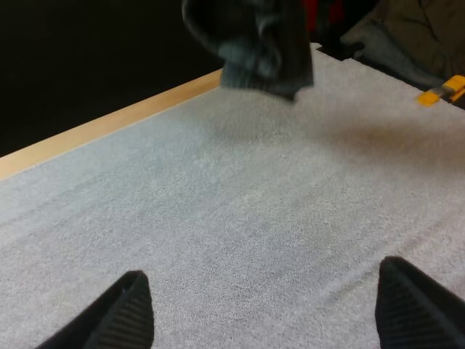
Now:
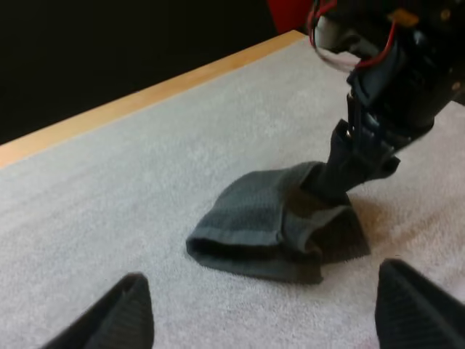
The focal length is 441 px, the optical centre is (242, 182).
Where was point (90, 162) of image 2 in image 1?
[97, 170]
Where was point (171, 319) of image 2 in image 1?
[178, 328]
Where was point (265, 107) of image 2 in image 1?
[270, 115]
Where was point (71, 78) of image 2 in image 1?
[77, 86]
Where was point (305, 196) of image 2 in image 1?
moved
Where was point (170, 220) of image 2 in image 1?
[176, 228]
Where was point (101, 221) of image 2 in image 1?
[108, 229]
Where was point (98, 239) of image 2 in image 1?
[105, 247]
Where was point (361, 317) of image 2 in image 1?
[368, 326]
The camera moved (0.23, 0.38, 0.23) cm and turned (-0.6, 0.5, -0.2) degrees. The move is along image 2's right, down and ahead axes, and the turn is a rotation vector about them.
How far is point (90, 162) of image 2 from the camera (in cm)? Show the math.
Match in image 1: (97, 170)
Lens distortion: small
Corrected for the turn = (97, 170) rotated by (0.6, -0.5, 0.2) degrees = (93, 165)
Parallax in x = 93 - 90 = 3 px, too small to triangulate
Estimated depth ~ 58.7 cm
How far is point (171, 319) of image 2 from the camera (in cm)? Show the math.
Match in image 1: (178, 328)
Lens distortion: small
Corrected for the turn = (178, 328) rotated by (0.6, -0.5, 0.2) degrees = (174, 323)
Parallax in y = 323 - 319 = 4 px, too small to triangulate
Estimated depth ~ 41.9 cm
